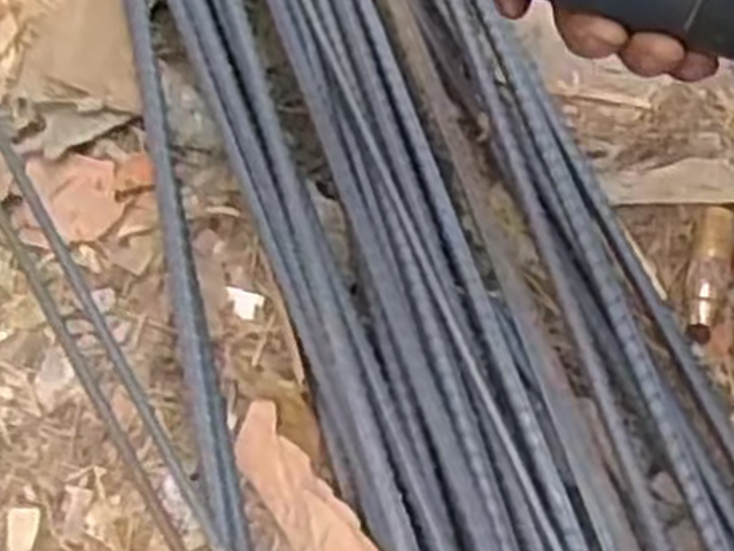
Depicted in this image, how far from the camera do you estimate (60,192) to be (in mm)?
602

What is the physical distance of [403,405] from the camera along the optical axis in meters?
0.513

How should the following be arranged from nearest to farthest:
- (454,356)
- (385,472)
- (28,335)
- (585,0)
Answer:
(585,0)
(385,472)
(454,356)
(28,335)

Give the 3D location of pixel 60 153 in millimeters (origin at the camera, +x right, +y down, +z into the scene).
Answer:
(-154, -62, 609)

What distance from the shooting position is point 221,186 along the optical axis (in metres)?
0.607

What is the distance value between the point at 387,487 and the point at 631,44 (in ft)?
0.661

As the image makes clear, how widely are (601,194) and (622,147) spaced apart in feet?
0.110

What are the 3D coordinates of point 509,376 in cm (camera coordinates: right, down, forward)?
(6.6, 4.6, 52.7)

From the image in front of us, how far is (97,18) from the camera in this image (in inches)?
25.03

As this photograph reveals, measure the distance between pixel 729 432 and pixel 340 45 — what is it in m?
0.272

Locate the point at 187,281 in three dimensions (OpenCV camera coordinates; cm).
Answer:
(-8.0, 0.3, 53.5)

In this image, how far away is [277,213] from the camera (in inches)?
21.45

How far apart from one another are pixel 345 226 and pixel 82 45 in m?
0.180

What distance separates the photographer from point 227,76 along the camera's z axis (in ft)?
1.922

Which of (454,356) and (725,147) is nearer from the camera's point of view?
(454,356)

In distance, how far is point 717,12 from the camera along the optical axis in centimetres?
37.5

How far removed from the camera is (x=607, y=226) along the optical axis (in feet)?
1.894

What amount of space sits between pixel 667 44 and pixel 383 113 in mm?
211

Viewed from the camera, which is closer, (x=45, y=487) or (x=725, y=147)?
(x=45, y=487)

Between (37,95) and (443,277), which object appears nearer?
(443,277)

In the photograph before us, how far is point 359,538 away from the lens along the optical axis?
1.633ft

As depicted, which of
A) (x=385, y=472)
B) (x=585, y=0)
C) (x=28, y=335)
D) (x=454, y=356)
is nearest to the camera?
(x=585, y=0)

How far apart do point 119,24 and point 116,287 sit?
0.147 meters
